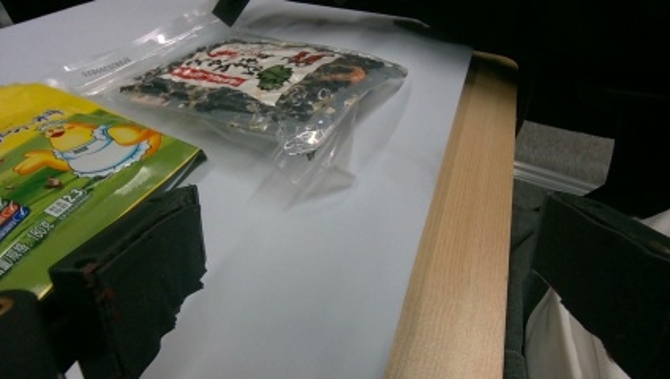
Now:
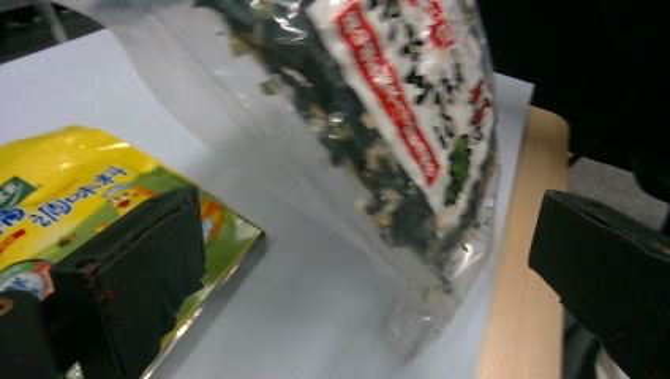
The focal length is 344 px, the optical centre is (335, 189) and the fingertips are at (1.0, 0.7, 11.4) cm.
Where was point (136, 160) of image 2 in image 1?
[76, 105]
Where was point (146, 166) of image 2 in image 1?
[86, 109]
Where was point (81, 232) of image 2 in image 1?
[10, 158]
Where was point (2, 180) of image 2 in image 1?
out of view
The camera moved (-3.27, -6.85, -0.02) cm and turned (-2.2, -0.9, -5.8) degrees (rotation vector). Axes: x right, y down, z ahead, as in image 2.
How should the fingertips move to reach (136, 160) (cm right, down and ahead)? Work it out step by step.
Match in image 1: (76, 105)
Lens distortion: small
Without the rotation = (76, 105) rotated by (2.2, 0.9, 5.8) degrees = (92, 66)
Disparity in y = 66 - 160 = -94 px
Pixels from centre = 66 - 189 = -123 px
Depth = (focal length * move down - pixels from centre * move ahead) / disparity = (344 * (-6.85) - (-123) * (-0.02)) / (-94) = (-2356.4 - 2.46) / (-94) = -2358.86 / (-94) = 25.1 cm
Right of the camera = (x - centre x) * depth / focal length = (136 - 335) * 25.1 / 344 = -14.5 cm
Down from the camera = (y - centre y) * depth / focal length = (160 - 189) * 25.1 / 344 = -2.1 cm
Offset = (right, down, depth) - fingertips = (-14.5, -2.1, 25.1) - (1.0, 0.7, 11.4) = (-15.5, -2.8, 13.7) cm
Would the fingertips close on that exact spot? no
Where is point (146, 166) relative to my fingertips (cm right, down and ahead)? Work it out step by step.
Match in image 1: (86, 109)
Lens distortion: small
Without the rotation = (86, 109) rotated by (2.2, 0.9, 5.8) degrees = (101, 71)
Disparity in y = 71 - 166 = -95 px
Pixels from centre = 71 - 189 = -118 px
Depth = (focal length * move down - pixels from centre * move ahead) / disparity = (344 * (-6.85) - (-118) * (-0.02)) / (-95) = (-2356.4 - 2.36) / (-95) = -2358.76 / (-95) = 24.8 cm
Right of the camera = (x - centre x) * depth / focal length = (146 - 335) * 24.8 / 344 = -13.6 cm
Down from the camera = (y - centre y) * depth / focal length = (166 - 189) * 24.8 / 344 = -1.7 cm
Offset = (right, down, depth) - fingertips = (-13.6, -1.7, 24.8) - (1.0, 0.7, 11.4) = (-14.6, -2.4, 13.4) cm
Would the fingertips close on that exact spot? no
